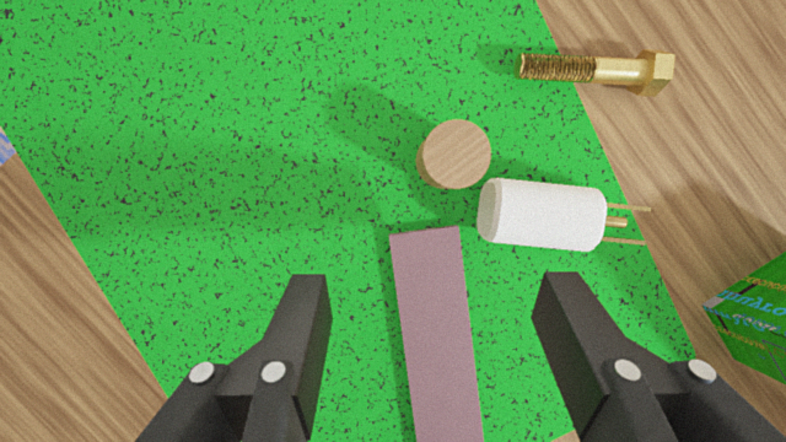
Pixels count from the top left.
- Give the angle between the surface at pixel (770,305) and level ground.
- 90 degrees
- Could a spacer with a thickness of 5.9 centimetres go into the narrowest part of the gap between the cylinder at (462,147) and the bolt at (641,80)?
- no
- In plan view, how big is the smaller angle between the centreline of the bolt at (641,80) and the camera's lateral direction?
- 3 degrees
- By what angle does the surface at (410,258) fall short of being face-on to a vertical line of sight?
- 0 degrees
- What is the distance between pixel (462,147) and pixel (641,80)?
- 8.1 centimetres
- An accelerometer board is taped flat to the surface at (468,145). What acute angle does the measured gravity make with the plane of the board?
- 90 degrees
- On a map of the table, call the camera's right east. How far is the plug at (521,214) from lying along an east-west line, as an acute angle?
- 6 degrees
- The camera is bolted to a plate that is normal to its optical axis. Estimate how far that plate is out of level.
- 5 degrees
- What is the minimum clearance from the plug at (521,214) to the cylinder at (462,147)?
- 0.7 centimetres
